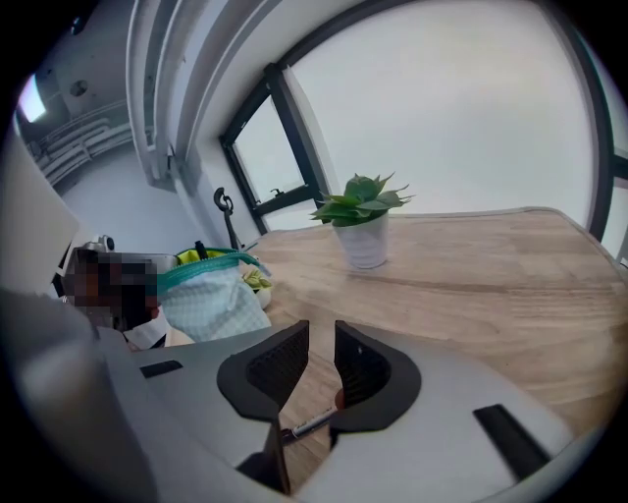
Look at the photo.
Who's farther from the camera here, point (x=338, y=234) or point (x=333, y=272)? Point (x=333, y=272)
Do you think point (x=340, y=183) or point (x=210, y=170) is closer to the camera? Point (x=340, y=183)
In this picture, how far from the camera is point (x=362, y=325)? Approx. 17.5 centimeters
What's the range from the camera to point (x=218, y=293)? Approx. 14.6 centimeters
How far is point (x=272, y=297) from me, looking through this camera? Approx. 30.8 centimeters
How far would I have to move to get from point (x=340, y=183) to point (x=338, y=234) in a straight line? Approx. 74.3 centimeters
